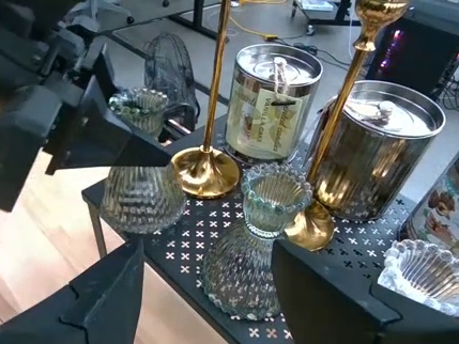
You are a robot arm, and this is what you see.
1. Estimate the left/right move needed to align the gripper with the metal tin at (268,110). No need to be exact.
6 cm to the right
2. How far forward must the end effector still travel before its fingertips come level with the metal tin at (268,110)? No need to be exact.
19 cm
